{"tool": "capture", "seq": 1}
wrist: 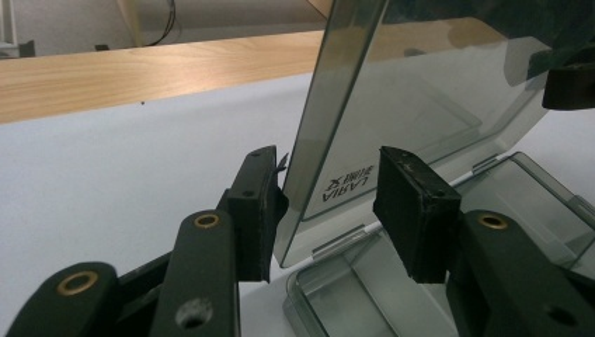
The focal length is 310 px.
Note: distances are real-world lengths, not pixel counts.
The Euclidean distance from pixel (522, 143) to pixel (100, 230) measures 14 in.
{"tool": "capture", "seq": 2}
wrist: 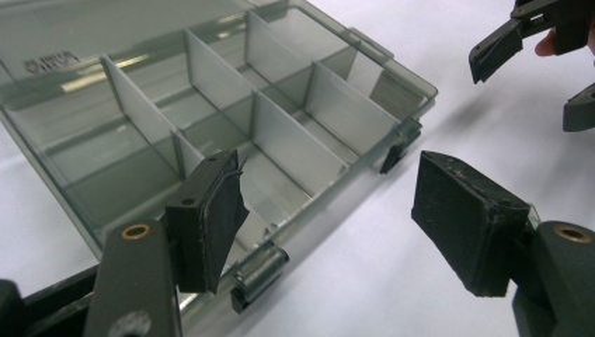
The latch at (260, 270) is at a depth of 5 in.
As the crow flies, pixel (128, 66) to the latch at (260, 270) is 5 in.
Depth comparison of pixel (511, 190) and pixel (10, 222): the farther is pixel (511, 190).
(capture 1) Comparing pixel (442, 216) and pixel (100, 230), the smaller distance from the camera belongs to pixel (442, 216).
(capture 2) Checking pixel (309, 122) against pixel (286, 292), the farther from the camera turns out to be pixel (309, 122).
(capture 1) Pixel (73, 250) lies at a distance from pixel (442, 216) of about 7 in.
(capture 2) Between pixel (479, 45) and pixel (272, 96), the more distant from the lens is pixel (479, 45).
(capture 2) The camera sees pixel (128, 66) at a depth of 7 in.
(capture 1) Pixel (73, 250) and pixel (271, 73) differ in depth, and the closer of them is pixel (73, 250).
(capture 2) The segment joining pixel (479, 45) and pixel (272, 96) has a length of 6 in.
